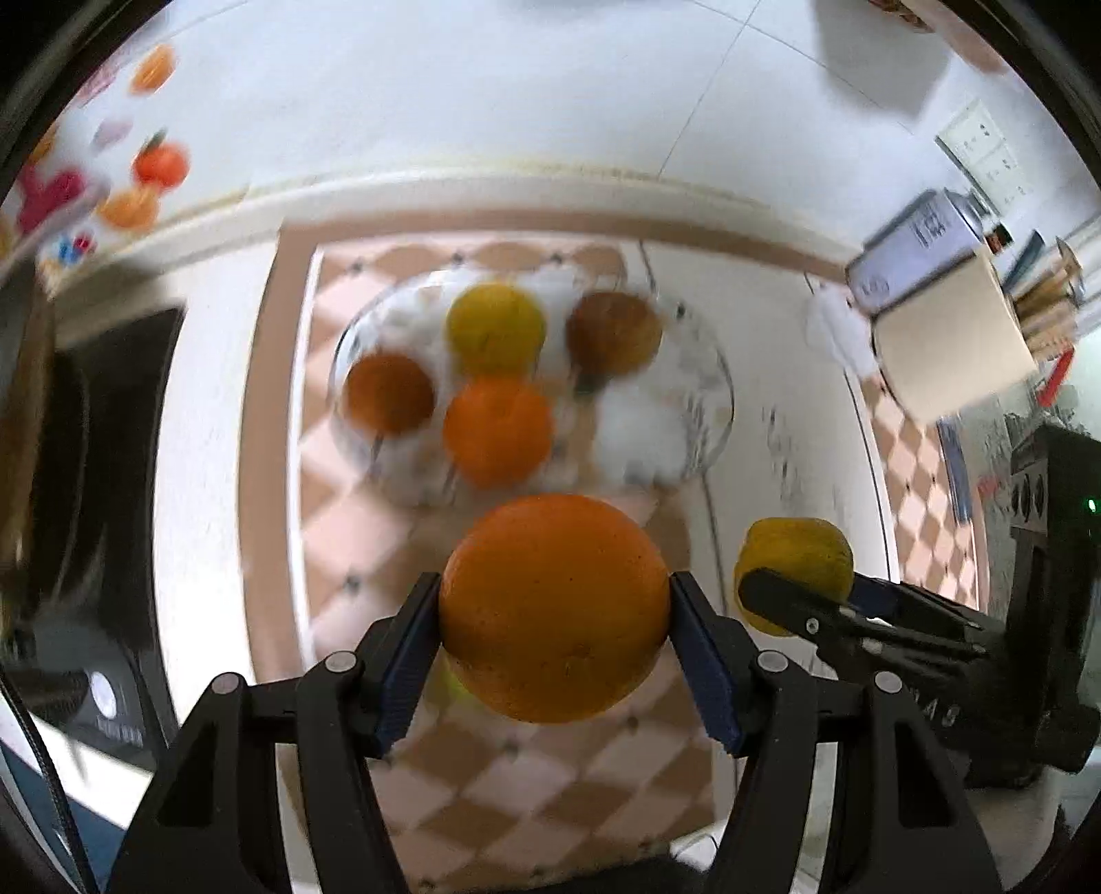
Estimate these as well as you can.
Query: To give the yellow-green citrus more sideways clearance from the smaller orange seen at [497, 430], which way should the yellow-green citrus be slid in the image, right or left?
Result: Right
Query: Making a collage where they overlap and the real depth order is kept, which of the smaller orange seen at [497, 430] or the yellow-green citrus goes behind?
Result: The smaller orange
Query: Does `assert z(the smaller orange seen at [497, 430]) <= z(the yellow-green citrus)` pass, with z the distance along the camera's optical axis?
Result: No
Query: In Hebrew reading order, which of the smaller orange seen at [497, 430] or the yellow-green citrus would be read first?
Result: The yellow-green citrus
